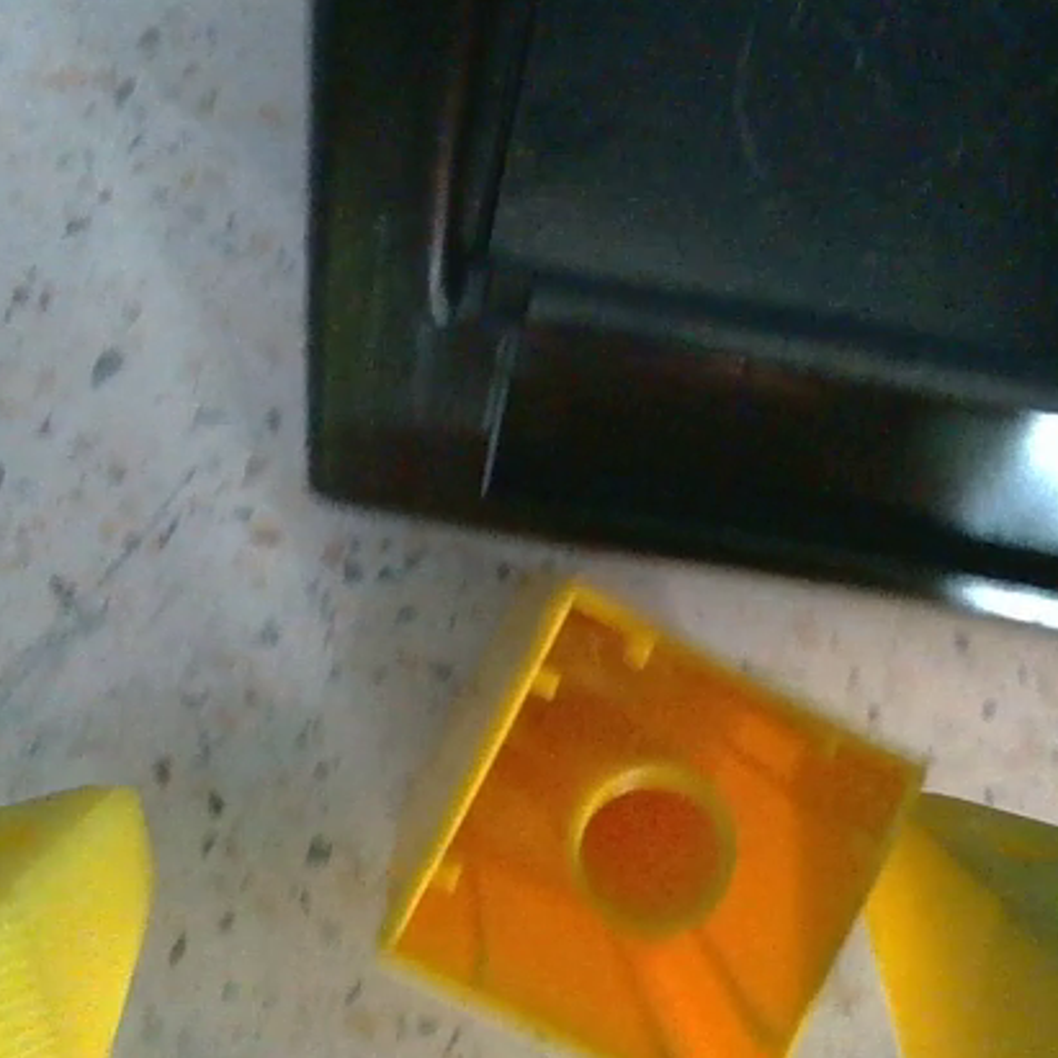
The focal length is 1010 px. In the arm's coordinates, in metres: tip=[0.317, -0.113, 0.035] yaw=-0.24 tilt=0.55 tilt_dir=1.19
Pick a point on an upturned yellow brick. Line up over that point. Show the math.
Upturned yellow brick: pixel (644, 876)
Spot straight below the gripper: (502, 842)
Error right in the picture ≈ 0.010 m
Error up in the picture ≈ 0.001 m
Picture right, in the arm's axes = (cos(yaw), sin(yaw)) = (cos(-0.24), sin(-0.24)) = (0.971, -0.238)
Picture up, in the arm's axes = (-sin(yaw), cos(yaw)) = (0.238, 0.971)
Move = error right × picture right + error up × picture up = 0.010 × (0.971, -0.238) + 0.001 × (0.238, 0.971) = (0.010, -0.001) m
Goal = tip + move = (0.317, -0.113) + (0.010, -0.001) = (0.327, -0.114) m
Distance to move = √(0.010² + (-0.001)²) = 0.010 m
Already lined up (within 0.02 m)? 0.010 < 0.02, so yes
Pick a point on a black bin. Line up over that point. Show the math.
Black bin: pixel (825, 168)
Spot straight below the gripper: (502, 842)
Error right in the picture ≈ 0.040 m
Error up in the picture ≈ 0.073 m
Picture right, in the arm's axes = (cos(yaw), sin(yaw)) = (cos(-0.24), sin(-0.24)) = (0.971, -0.238)
Picture up, in the arm's axes = (-sin(yaw), cos(yaw)) = (0.238, 0.971)
Move = error right × picture right + error up × picture up = 0.040 × (0.971, -0.238) + 0.073 × (0.238, 0.971) = (0.056, 0.061) m
Goal = tip + move = (0.317, -0.113) + (0.056, 0.061) = (0.373, -0.052) m
Distance to move = √(0.056² + 0.061²) = 0.083 m
Already lined up (within 0.02 m)? 0.083 ≥ 0.02, so no
